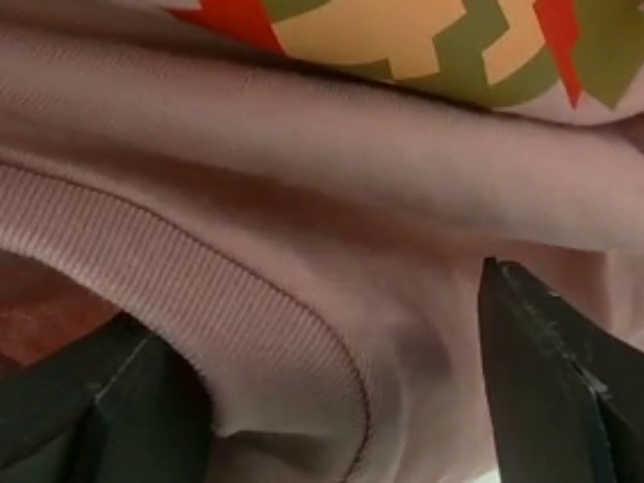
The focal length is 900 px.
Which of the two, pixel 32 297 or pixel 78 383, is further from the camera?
pixel 32 297

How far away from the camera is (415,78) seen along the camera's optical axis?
0.125 m

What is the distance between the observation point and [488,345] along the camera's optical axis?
5.56 inches

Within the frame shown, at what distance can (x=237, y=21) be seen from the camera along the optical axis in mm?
108

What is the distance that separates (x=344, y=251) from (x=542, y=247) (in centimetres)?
4.7

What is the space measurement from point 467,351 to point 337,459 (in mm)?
29

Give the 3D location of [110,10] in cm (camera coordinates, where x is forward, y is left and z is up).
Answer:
(10.7, 2.6, 2.8)

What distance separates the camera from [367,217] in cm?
13.3

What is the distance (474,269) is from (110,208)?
0.064 metres

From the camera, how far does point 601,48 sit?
14.3 centimetres

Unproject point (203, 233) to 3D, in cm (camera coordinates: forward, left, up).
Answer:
(11.0, 1.4, 0.1)

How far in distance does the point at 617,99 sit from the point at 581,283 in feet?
0.124

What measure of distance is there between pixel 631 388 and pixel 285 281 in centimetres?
4.3

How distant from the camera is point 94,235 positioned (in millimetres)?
105

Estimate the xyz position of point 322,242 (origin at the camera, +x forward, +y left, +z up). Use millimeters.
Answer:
(125, 0, 0)

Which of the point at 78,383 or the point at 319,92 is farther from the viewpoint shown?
the point at 319,92

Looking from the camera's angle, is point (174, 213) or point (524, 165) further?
point (524, 165)

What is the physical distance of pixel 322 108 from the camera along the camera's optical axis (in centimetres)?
11.8

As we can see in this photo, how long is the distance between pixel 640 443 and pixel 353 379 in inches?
1.95

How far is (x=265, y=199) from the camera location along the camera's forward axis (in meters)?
0.123

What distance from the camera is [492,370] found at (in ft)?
0.461
